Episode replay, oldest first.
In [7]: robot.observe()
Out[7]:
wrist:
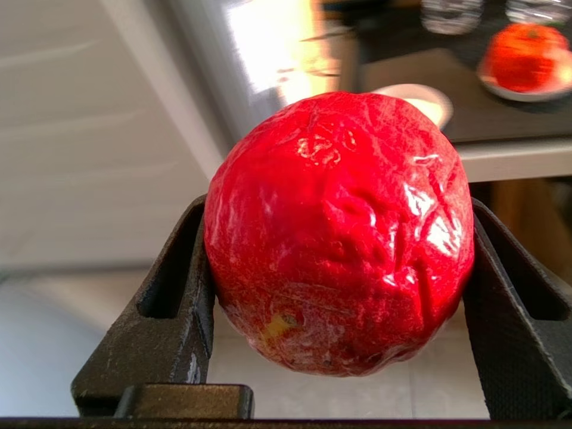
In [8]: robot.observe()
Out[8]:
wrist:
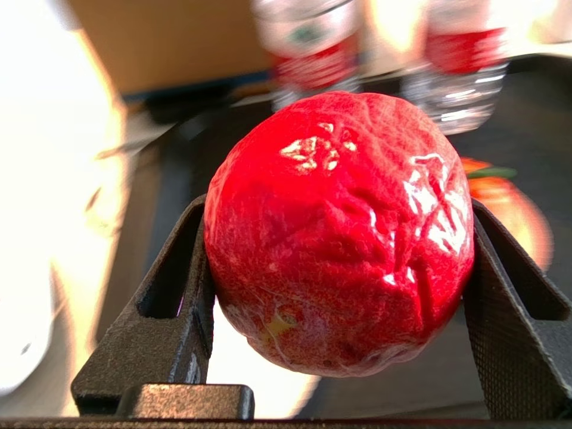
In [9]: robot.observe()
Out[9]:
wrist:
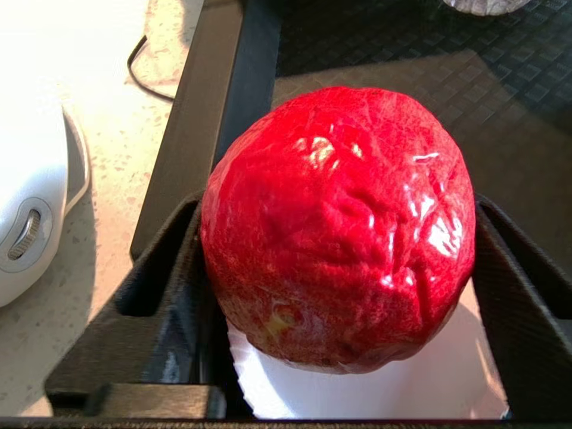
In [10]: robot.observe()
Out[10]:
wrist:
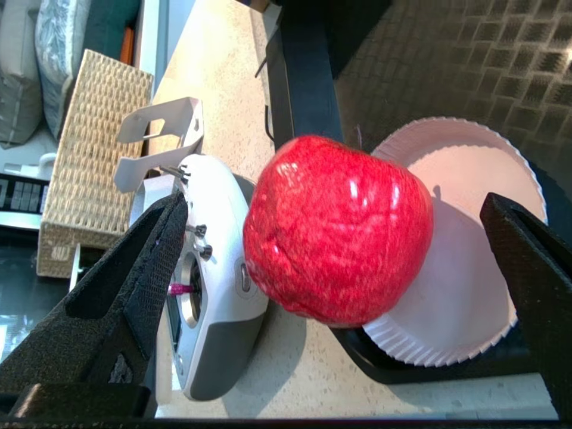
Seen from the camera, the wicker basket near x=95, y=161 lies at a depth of 71.7 cm.
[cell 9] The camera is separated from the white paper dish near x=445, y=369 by 12.7 cm.
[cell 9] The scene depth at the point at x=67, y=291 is 16.6 cm.
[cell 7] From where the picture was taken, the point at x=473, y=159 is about 40.2 cm away.
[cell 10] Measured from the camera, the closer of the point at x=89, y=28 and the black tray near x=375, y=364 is the black tray near x=375, y=364.
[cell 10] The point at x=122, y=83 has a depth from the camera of 81.3 cm.
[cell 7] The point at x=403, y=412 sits 97.6 cm from the camera.
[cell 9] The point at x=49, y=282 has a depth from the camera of 16.9 cm.
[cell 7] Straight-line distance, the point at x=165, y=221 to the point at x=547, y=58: 43.9 cm.
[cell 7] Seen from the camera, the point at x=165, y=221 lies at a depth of 40.4 cm.
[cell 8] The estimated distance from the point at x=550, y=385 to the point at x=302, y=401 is 17.4 cm.
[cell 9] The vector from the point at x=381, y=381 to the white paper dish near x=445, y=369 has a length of 2.2 cm.
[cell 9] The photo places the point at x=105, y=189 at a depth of 19.3 cm.
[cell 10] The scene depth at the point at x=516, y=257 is 9.5 cm.
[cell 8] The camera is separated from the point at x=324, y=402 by 21.6 cm.
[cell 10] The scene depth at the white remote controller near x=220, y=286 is 24.1 cm.
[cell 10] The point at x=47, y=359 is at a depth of 6.7 cm.
